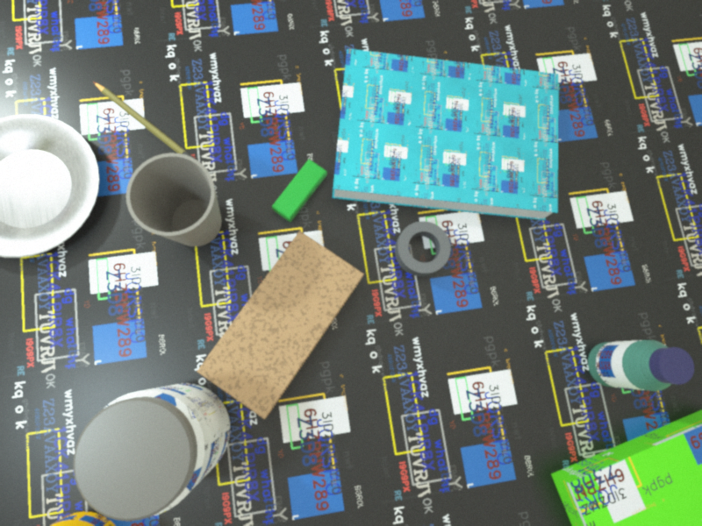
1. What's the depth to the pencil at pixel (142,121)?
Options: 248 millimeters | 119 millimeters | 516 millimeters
516 millimeters
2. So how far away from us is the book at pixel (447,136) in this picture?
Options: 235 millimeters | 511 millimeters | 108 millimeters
511 millimeters
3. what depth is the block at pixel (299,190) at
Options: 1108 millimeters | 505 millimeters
505 millimeters
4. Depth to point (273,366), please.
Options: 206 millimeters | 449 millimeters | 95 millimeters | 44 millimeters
449 millimeters
